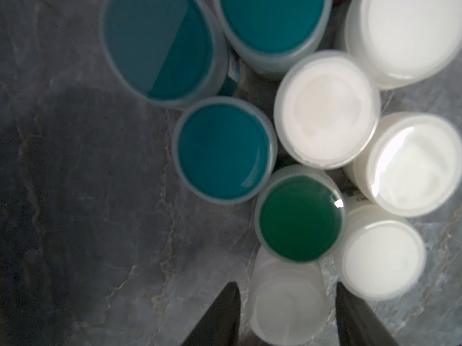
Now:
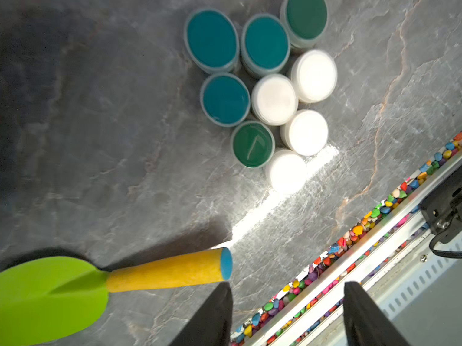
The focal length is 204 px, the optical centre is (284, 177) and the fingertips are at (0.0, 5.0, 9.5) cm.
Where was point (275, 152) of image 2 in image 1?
[348, 217]
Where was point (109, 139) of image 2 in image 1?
[108, 245]
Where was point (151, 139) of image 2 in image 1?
[156, 231]
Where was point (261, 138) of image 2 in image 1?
[313, 206]
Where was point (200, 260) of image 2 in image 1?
out of view
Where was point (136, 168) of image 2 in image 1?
[151, 273]
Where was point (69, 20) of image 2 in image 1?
[10, 107]
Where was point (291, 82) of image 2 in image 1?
[351, 57]
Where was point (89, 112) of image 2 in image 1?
[75, 219]
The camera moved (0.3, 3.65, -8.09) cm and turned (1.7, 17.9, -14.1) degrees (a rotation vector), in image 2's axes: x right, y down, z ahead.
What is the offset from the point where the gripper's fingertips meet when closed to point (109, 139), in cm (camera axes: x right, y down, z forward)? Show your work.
In image 1: (108, 245)
Lens distortion: small
Corrected for the turn = (108, 245) rotated by (-1.7, -17.9, 14.1) degrees = (-76, 209)
Disparity in x = -76 − 109 = -185 px
Pixels from centre = -76 − 284 = -360 px
Depth = (focal length × move right − pixels from centre × move ahead) / disparity = (204 × 0.3 − (-360) × (-8.09)) / (-185) = (61.2 − 2912.4) / (-185) = -2851.2 / (-185) = 15.4 cm
Right of the camera ≈ -13.3 cm
Down from the camera ≈ -2.7 cm
Offset = (right, down, depth) − fingertips = (-13.3, -2.7, 15.4) − (0.0, 5.0, 9.5) = (-13.3, -7.7, 5.9) cm
Would the fingertips close on that exact spot? no
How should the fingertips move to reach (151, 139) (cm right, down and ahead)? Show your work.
In image 1: (156, 231)
Lens distortion: small
Corrected for the turn = (156, 231) rotated by (-1.7, -17.9, 14.1) degrees = (24, 203)
Disparity in x = 24 − 151 = -127 px
Pixels from centre = 24 − 284 = -260 px
Depth = (focal length × move right − pixels from centre × move ahead) / disparity = (204 × 0.3 − (-260) × (-8.09)) / (-127) = (61.2 − 2103.4) / (-127) = -2042.2 / (-127) = 16.1 cm
Right of the camera ≈ -10.6 cm
Down from the camera ≈ -2.8 cm
Offset = (right, down, depth) − fingertips = (-10.6, -2.8, 16.1) − (0.0, 5.0, 9.5) = (-10.6, -7.8, 6.6) cm
Would the fingertips close on that exact spot? no
